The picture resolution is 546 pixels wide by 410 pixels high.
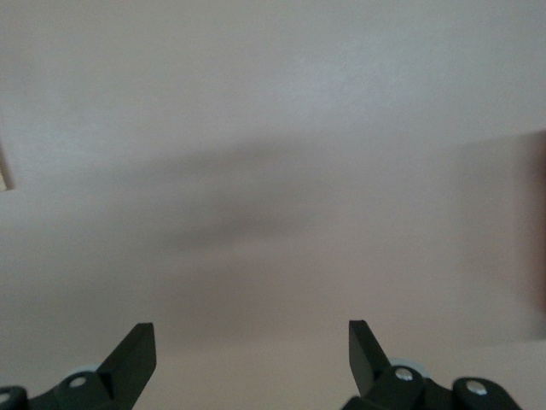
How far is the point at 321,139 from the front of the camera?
46.9cm

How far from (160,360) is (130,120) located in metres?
0.410

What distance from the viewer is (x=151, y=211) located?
511mm

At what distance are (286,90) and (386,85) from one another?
135mm

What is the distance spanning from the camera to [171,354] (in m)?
0.575

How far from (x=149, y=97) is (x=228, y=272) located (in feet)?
0.944

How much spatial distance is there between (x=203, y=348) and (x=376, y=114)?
0.471 metres

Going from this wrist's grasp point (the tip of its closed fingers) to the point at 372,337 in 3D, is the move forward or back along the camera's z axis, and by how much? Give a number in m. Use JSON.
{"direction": "back", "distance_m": 0.034}

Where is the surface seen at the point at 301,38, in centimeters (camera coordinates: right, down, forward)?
(3.5, -22.4, 43.6)

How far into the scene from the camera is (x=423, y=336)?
0.538 meters

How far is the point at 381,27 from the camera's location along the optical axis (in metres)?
0.428

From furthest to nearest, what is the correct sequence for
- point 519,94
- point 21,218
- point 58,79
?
point 21,218, point 58,79, point 519,94

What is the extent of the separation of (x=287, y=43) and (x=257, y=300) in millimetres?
386

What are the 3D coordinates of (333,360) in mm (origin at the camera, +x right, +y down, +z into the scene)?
(99, 263, 560)

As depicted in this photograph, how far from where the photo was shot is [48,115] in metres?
0.482

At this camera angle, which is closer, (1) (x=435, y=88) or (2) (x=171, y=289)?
(1) (x=435, y=88)

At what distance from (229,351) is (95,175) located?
0.362 metres

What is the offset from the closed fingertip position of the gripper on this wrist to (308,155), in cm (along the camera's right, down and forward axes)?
(5.9, -13.4, 31.2)

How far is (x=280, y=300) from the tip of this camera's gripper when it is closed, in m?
0.385

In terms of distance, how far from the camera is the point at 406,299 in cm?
52.3

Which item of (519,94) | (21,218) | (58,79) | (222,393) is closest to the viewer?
(519,94)

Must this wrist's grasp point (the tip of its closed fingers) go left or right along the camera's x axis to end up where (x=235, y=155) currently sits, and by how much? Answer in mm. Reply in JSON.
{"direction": "left", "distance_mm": 46}

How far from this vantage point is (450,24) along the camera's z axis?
422 mm

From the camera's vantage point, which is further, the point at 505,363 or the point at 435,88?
the point at 505,363

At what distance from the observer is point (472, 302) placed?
1.701 ft

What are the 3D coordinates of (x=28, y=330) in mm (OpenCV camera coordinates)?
(-438, 220, 581)
